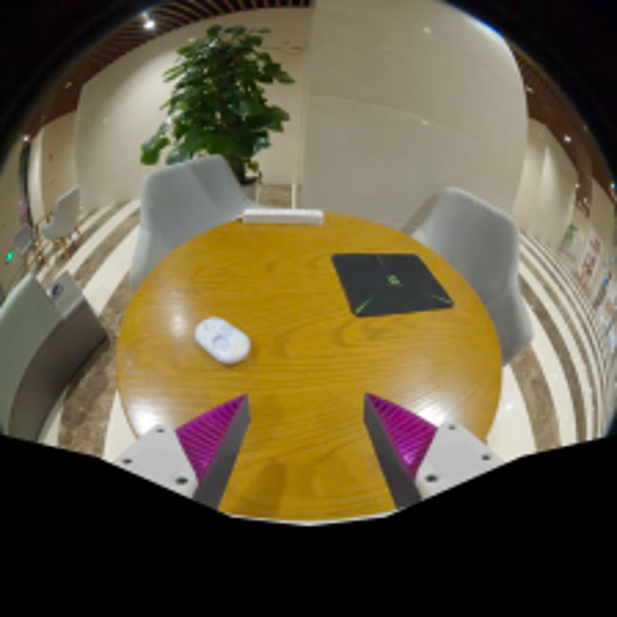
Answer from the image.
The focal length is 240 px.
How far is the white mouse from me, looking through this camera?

The depth is 35.0 cm.

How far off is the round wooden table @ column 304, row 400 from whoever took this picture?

32.3 cm from the camera.

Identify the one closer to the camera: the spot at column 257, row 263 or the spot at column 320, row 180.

That would be the spot at column 257, row 263.

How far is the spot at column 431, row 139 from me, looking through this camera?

Somewhere near 83.0 cm.

